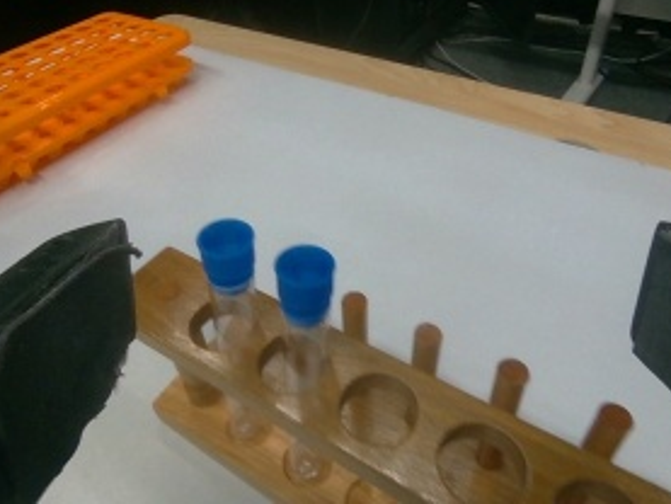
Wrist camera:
What's the actual width across the blue cap at (x=306, y=265)?
0.5 in
Give me the longest visible dimension of the blue cap at (x=306, y=265).
0.9 in
As seen in the photo, which lies farther from the camera: the orange rack at (x=27, y=102) or the blue cap at (x=306, y=265)?
a. the blue cap b. the orange rack
b. the orange rack
If I drew a straight line from the orange rack at (x=27, y=102) to the blue cap at (x=306, y=265), how long would it be?
a. 13.8 in b. 9.5 in
a. 13.8 in
